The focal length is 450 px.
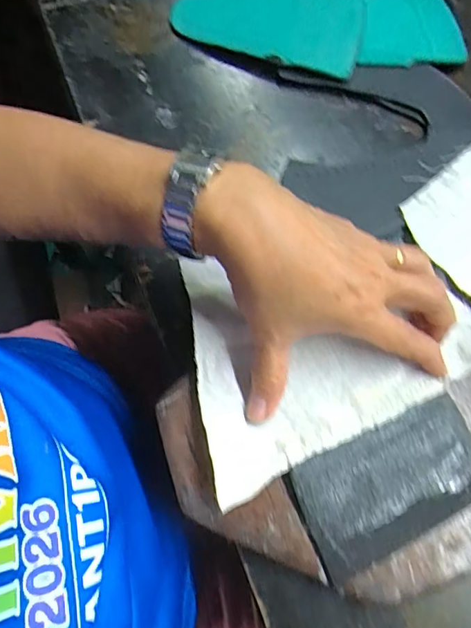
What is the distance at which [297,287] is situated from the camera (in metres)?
0.225

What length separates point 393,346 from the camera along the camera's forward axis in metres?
0.264

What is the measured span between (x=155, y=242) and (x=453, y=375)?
20.2 cm

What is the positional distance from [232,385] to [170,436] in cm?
4.8

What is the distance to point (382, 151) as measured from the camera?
350 millimetres

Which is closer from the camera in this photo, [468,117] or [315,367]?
[315,367]

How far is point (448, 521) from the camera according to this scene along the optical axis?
0.873 feet

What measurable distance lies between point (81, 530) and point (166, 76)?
33.6cm

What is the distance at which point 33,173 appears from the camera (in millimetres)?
245

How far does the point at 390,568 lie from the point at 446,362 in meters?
0.125

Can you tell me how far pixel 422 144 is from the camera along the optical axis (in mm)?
352

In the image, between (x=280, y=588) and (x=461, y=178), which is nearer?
(x=280, y=588)

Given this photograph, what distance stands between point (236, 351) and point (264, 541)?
10.9 centimetres

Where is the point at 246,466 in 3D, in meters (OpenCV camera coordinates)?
(0.006, 0.086, 0.256)

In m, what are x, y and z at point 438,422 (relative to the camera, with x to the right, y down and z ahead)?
(0.123, 0.066, 0.278)

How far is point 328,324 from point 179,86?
0.242 m

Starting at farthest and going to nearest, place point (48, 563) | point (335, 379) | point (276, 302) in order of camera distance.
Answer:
point (335, 379)
point (276, 302)
point (48, 563)

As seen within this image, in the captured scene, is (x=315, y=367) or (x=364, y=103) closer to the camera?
(x=315, y=367)

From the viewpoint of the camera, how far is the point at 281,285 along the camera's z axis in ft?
0.733

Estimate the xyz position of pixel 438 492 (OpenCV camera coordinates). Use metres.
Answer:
(0.117, 0.103, 0.267)

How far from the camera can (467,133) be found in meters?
0.350

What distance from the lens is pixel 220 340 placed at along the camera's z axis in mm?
282

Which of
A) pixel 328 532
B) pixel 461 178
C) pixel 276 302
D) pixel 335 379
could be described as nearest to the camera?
pixel 276 302
